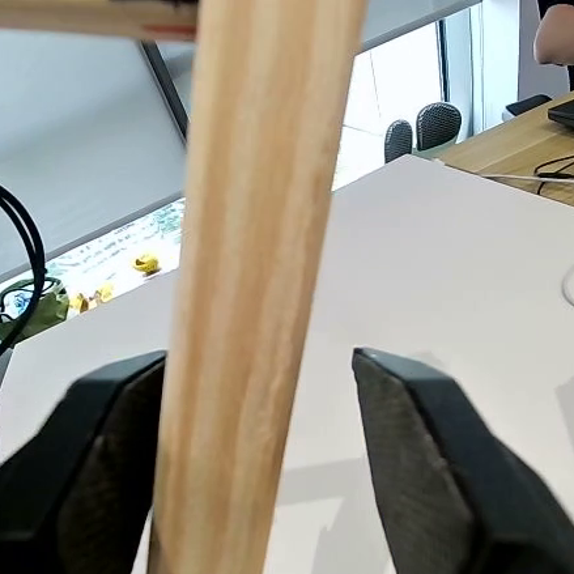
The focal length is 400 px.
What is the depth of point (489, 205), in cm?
46.3
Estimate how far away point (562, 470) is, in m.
0.24
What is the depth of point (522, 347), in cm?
30.9
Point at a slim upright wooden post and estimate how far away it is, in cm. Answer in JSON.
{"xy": [253, 259], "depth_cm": 6.3}
